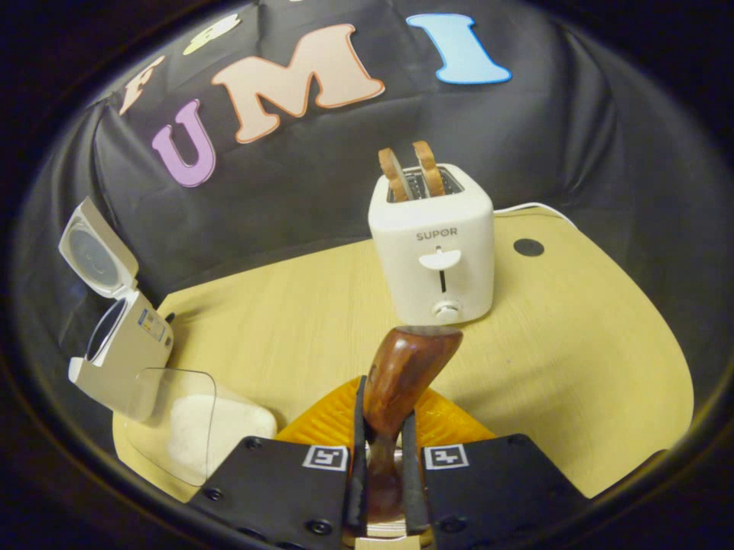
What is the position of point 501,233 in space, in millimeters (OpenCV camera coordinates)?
(260, -94, 417)

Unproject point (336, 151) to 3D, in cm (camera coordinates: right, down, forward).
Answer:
(-7.5, -31.7, 48.8)

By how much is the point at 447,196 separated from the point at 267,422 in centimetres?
36.1

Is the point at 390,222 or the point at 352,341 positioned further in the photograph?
the point at 352,341

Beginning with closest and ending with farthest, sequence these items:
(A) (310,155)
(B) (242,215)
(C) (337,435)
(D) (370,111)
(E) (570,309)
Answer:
(C) (337,435) → (E) (570,309) → (D) (370,111) → (A) (310,155) → (B) (242,215)

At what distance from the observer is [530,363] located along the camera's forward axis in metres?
0.21

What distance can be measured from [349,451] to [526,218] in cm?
55.6

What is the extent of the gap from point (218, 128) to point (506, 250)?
0.73 metres

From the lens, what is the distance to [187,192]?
1.809ft

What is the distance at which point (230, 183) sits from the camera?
0.54m

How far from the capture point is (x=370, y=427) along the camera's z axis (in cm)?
9.2

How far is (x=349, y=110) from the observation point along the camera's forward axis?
41.2 cm

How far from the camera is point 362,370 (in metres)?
0.28

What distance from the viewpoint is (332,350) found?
31.5 cm

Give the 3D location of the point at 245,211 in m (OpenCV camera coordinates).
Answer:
(-0.343, -0.200, 0.603)

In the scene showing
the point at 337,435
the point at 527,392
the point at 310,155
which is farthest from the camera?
the point at 310,155

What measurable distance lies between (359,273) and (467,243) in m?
0.25

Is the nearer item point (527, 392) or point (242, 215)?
point (527, 392)

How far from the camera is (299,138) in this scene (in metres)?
0.46

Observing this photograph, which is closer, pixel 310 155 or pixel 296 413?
pixel 296 413

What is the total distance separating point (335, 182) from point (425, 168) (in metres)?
0.33

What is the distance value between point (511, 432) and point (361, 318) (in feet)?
0.85

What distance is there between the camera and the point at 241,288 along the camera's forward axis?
0.52m
